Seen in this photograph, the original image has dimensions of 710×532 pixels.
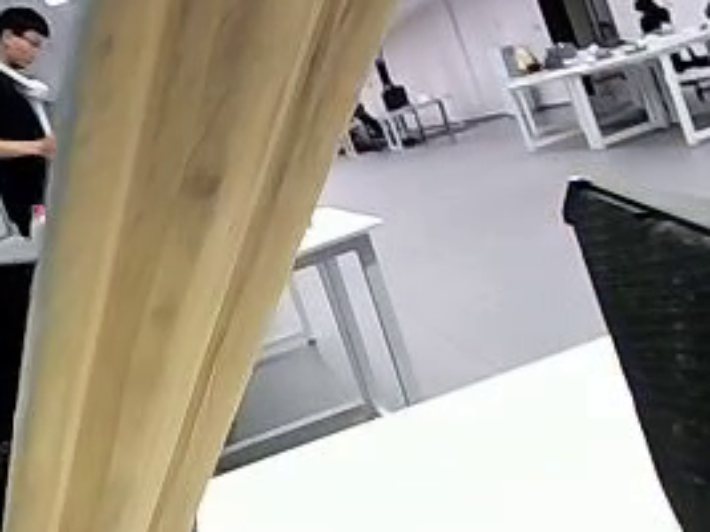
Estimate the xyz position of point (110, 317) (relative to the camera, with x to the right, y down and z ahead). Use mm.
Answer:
(-37, 8, 120)

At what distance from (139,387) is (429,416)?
0.67 metres

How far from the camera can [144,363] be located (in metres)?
0.13

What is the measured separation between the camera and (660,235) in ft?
0.28

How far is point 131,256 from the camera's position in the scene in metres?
0.12

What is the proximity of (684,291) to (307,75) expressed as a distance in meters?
0.05

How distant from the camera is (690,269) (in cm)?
8.2

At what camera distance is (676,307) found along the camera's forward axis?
3.32 inches

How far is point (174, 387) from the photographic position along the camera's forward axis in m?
0.13

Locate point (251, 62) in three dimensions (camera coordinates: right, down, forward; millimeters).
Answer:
(-13, -27, 103)

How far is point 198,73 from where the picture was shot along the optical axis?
0.330 feet

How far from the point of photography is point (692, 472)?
0.282ft

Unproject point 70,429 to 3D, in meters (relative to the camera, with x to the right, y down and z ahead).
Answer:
(-0.046, 0.027, 0.129)

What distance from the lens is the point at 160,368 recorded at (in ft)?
0.42

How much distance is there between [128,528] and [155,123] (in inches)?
3.09
